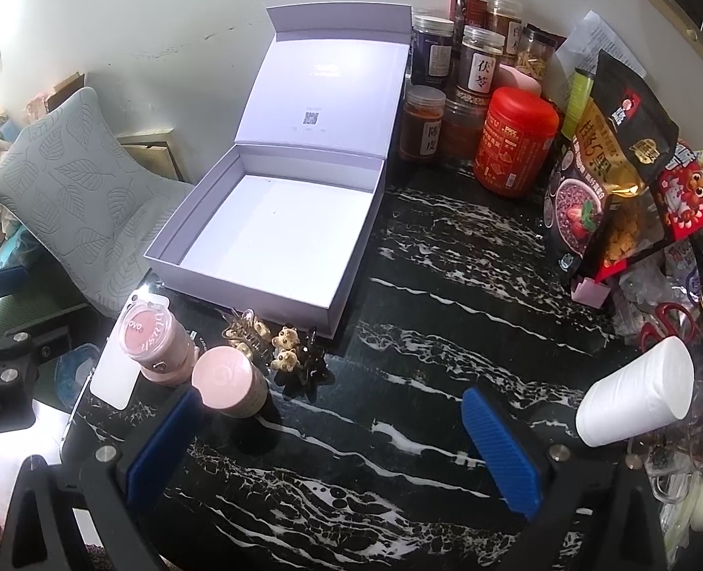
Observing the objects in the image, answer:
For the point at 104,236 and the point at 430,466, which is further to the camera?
the point at 104,236

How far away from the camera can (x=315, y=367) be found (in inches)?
10.07

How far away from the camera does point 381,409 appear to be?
230 mm

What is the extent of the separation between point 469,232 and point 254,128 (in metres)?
0.281

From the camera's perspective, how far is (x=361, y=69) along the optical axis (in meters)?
0.300

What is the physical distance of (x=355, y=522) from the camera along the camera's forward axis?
181mm

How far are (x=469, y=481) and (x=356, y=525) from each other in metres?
0.090

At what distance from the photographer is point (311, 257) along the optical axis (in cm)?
31.9

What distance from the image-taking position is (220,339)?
27.3 cm

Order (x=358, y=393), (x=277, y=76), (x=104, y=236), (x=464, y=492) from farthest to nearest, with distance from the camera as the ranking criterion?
1. (x=104, y=236)
2. (x=277, y=76)
3. (x=358, y=393)
4. (x=464, y=492)

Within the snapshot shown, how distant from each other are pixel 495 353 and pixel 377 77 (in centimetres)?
31.2

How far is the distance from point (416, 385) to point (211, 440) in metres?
0.182

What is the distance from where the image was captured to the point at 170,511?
0.188m

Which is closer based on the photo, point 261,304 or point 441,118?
point 261,304

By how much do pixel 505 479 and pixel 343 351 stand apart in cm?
20.1

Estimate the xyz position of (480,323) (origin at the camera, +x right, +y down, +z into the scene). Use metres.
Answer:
(0.115, 0.033, 0.260)

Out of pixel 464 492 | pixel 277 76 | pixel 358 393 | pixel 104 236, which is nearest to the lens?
pixel 464 492

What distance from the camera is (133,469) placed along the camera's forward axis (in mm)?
58

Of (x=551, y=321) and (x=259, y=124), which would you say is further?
(x=259, y=124)

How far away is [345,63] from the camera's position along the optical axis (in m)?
0.302

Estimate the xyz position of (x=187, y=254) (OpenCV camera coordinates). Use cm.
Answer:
(-19.5, -3.8, 33.7)

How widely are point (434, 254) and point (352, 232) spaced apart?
0.291 ft

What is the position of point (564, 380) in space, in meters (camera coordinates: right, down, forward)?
(0.186, 0.081, 0.217)
